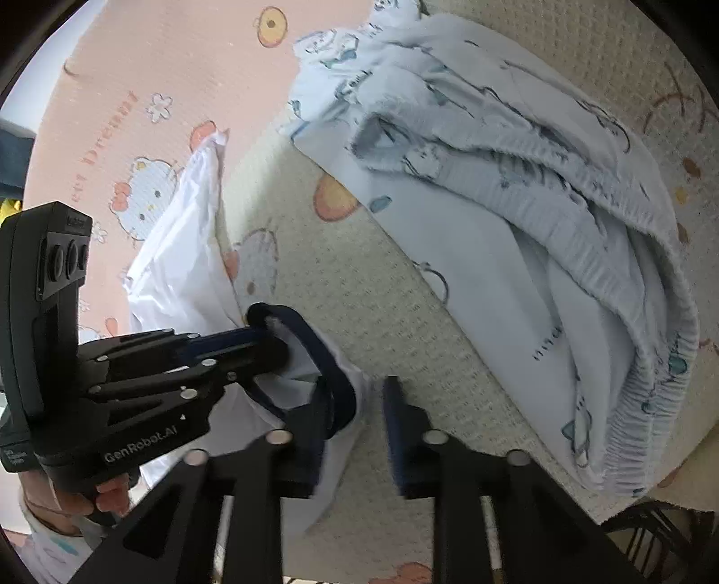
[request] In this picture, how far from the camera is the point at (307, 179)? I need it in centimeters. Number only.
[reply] 19.2
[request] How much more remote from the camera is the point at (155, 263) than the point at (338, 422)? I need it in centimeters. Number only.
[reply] 26.6
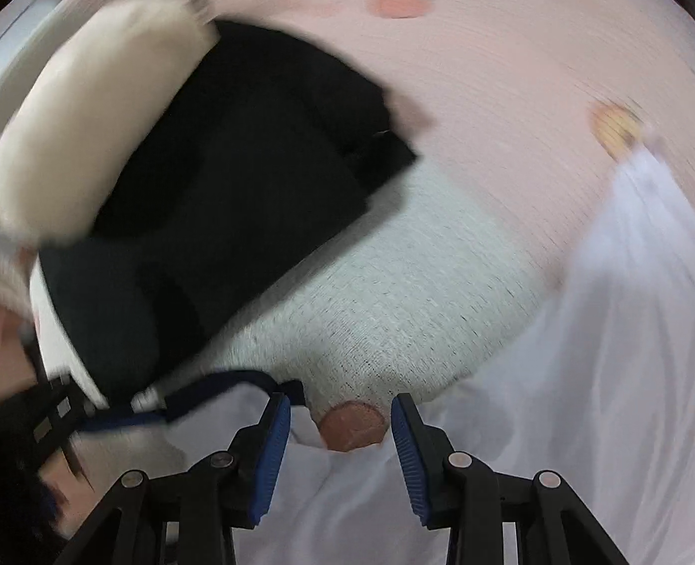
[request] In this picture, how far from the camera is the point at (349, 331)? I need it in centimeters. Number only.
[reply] 14.7
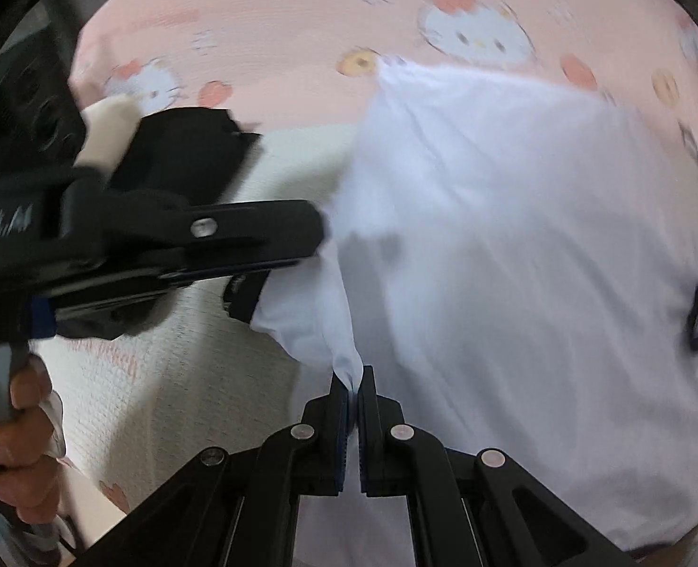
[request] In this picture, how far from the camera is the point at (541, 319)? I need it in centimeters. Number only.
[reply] 17.1
